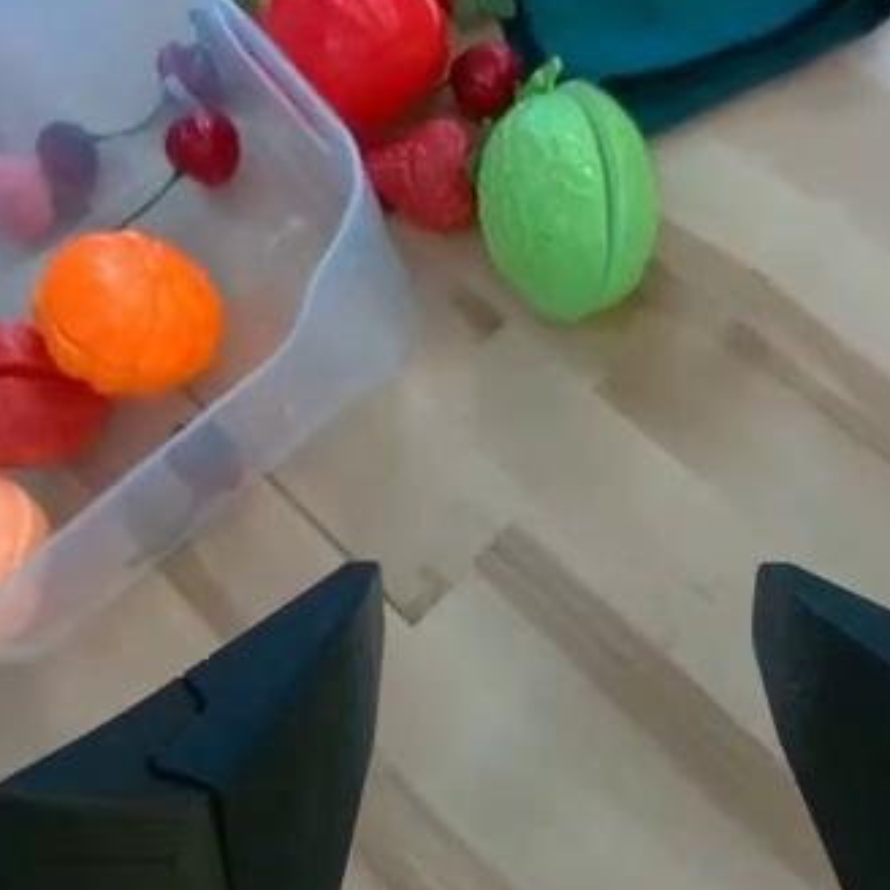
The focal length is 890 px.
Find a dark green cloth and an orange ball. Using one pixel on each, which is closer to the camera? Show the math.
Dark green cloth: at (679, 33), depth ≈ 27.4 cm
Orange ball: at (128, 302), depth ≈ 24.5 cm
Depths: 24.5 < 27.4
Closer: orange ball
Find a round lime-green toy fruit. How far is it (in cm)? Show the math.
Position in the image: (563, 172)
Edge pixels: (507, 281), (630, 122)
Apparent size = √((630 - 507)² + (281 - 122)²) = 201 px
Real size ≈ 5.5 cm
Depth = focal length · real size / apparent size = 890 · 5.5 / 201 = 24.4 cm
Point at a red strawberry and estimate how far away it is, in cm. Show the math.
Position in the image: (419, 166)
Edge pixels: (416, 130), (423, 227)
Apparent size = √((423 - 416)² + (227 - 130)²) = 97 px
Real size ≈ 2.9 cm
Depth = focal length · real size / apparent size = 890 · 2.9 / 97 = 26.6 cm
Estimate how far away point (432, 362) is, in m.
0.28
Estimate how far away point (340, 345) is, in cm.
24.7
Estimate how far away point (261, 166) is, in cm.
30.3
